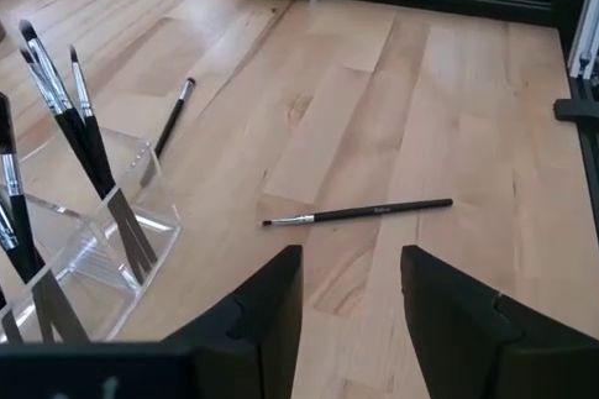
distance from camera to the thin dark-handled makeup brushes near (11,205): 196 mm
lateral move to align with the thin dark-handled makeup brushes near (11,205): left 162 mm
